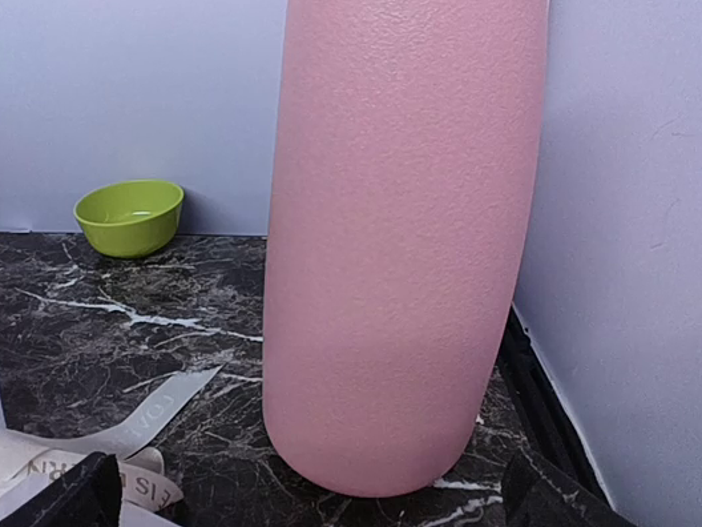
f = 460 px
Suppose you drive the end effector forward by 10 cm. Would you still come up short of the small green bowl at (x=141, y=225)? Format: JSON
Answer: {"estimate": true}
Which way should the end effector shift to line up with the small green bowl, left or right? Format: JSON
Answer: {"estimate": "left"}
